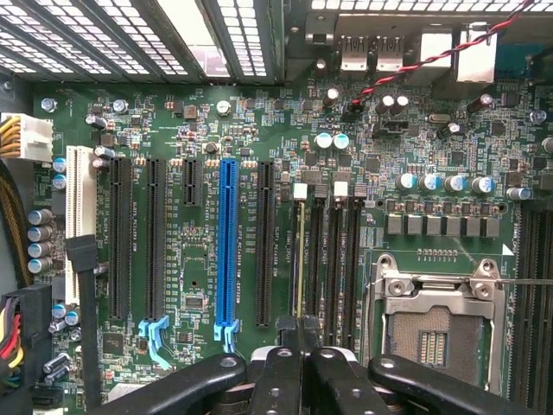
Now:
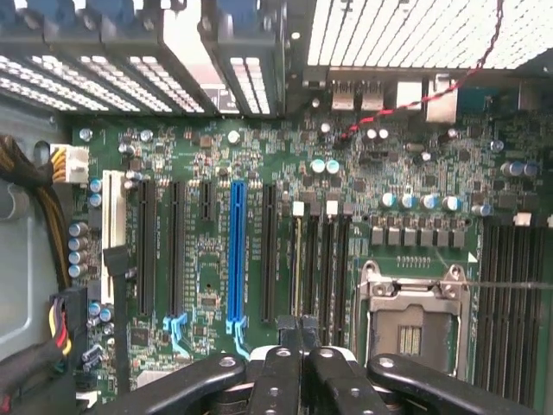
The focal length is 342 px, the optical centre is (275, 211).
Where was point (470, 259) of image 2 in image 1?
[505, 252]
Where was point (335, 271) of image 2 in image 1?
[344, 265]
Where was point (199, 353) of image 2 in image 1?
[183, 362]
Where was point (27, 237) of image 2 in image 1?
out of view
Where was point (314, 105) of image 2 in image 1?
[320, 66]
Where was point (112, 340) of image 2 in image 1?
[80, 347]
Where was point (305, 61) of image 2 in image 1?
[309, 5]
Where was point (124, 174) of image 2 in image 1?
[93, 150]
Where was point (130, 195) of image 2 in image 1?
[102, 177]
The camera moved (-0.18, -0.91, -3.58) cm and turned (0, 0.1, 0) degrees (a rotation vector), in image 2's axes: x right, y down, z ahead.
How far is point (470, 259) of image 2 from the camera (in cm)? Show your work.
In image 1: (505, 252)
Lens distortion: small
With the camera's turn undone = (505, 252) rotated by (0, -0.1, 0) degrees = (504, 252)
Parallax in x = 504 - 470 = 34 px
Pixels from centre = 504 - 275 = 229 px
Depth = (focal length * move right - pixels from centre * move ahead) / parallax = (342 * (-0.18) - 229 * (-3.58)) / 34 = (-61.56 - (-819.82)) / 34 = 758.26 / 34 = 22.3 cm
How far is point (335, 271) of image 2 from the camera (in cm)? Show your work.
In image 1: (344, 265)
Lens distortion: small
With the camera's turn undone = (344, 265) rotated by (0, -0.1, 0) degrees = (343, 265)
Parallax in x = 343 - 335 = 8 px, too small to triangulate
Estimated depth ≈ 22.5 cm
